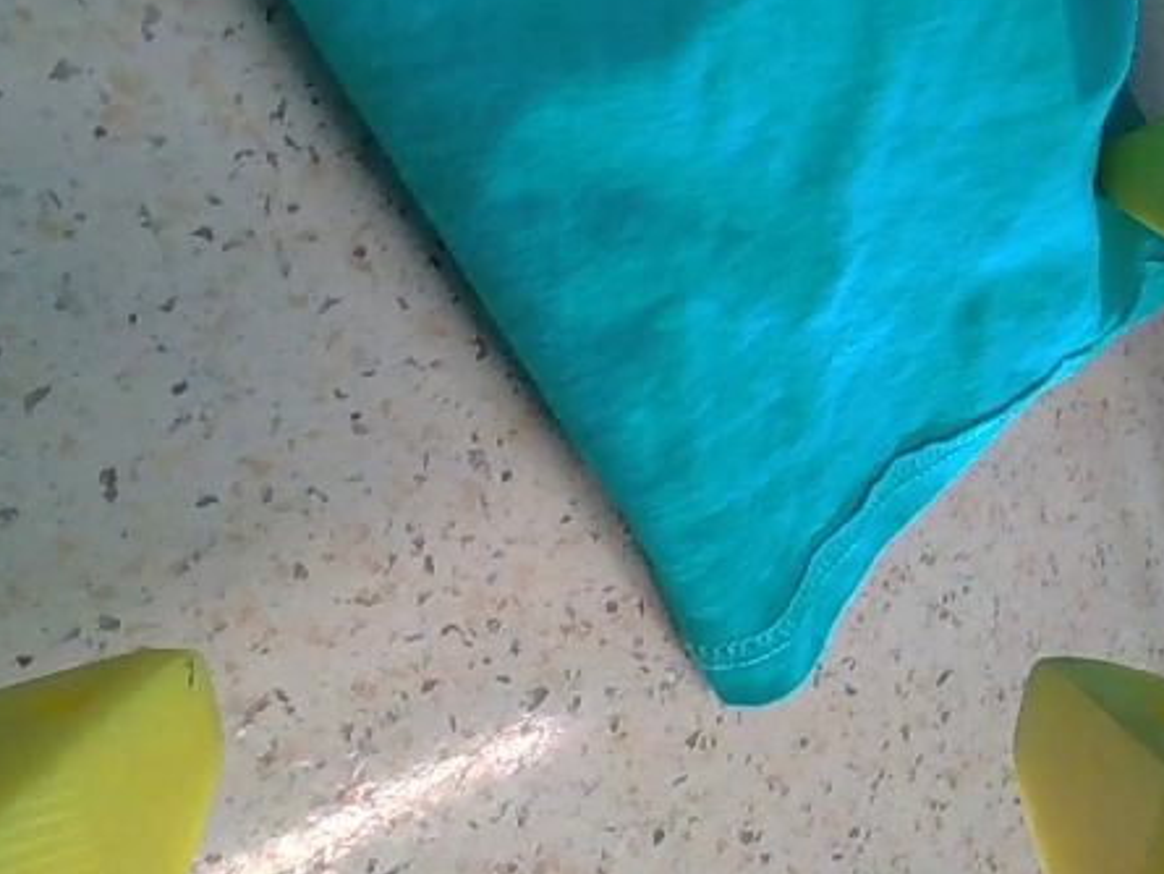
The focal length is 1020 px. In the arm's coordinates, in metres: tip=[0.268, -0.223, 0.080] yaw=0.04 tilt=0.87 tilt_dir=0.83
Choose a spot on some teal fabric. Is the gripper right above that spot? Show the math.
Teal fabric: pixel (725, 14)
Going straight down, the gripper lands at: (313, 607)
Offset right in the image ≈ 0.052 m
Offset up in the image ≈ 0.092 m
Image right, in the arm's axes = (cos(yaw), sin(yaw)) = (cos(0.04), sin(0.04)) = (0.999, 0.040)
Image up, in the arm's axes = (-sin(yaw), cos(yaw)) = (-0.040, 0.999)
Move = offset right × image right + offset up × image up = 0.052 × (0.999, 0.040) + 0.092 × (-0.040, 0.999) = (0.048, 0.094) m
Goal = tip + move = (0.268, -0.223) + (0.048, 0.094) = (0.316, -0.129) m
Distance to move = √(0.048² + 0.094²) = 0.106 m
Lined up (within 0.02 m)? 0.106 ≥ 0.02, so no
